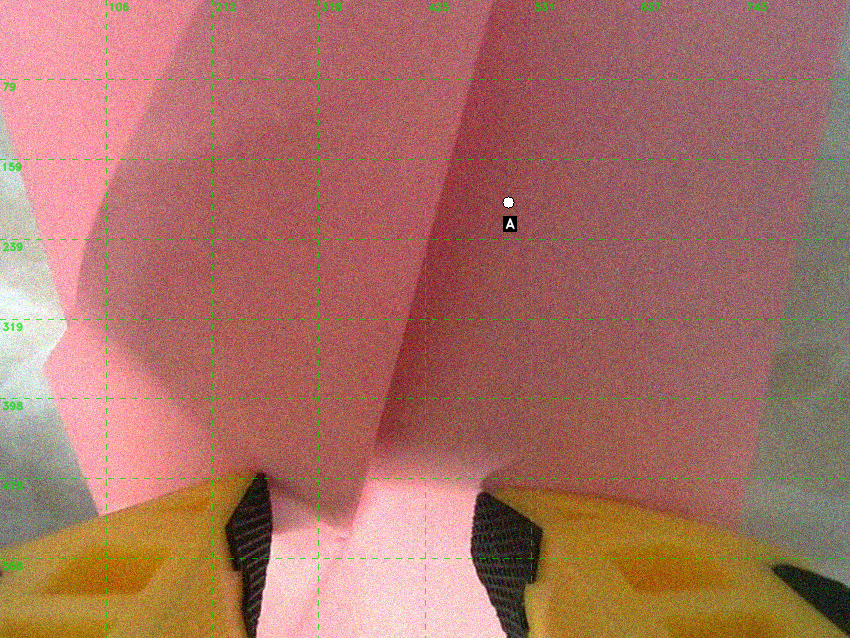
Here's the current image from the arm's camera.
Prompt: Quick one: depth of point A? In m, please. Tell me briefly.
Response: It's 0.07 m away.

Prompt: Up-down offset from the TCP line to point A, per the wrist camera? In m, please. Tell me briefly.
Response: Moving 0.05 m up aligns it.

